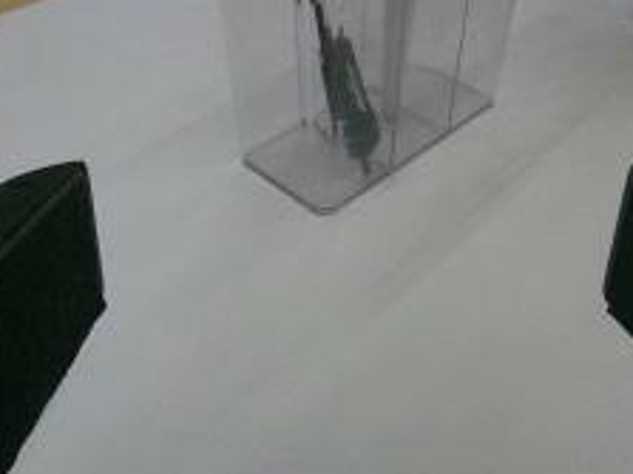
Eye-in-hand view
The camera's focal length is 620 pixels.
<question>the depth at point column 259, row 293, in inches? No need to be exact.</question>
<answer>About 9 inches.</answer>
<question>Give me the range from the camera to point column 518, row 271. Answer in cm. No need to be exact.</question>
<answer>It's about 24 centimeters away.</answer>
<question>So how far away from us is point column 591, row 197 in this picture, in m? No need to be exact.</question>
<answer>That's 0.27 meters.</answer>
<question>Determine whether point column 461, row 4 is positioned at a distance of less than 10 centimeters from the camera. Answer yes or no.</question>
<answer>no</answer>
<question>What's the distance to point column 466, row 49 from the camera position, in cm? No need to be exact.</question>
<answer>Looks like 27 centimeters.</answer>
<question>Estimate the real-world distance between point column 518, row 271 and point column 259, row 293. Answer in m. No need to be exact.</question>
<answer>Somewhere around 0.10 meters.</answer>
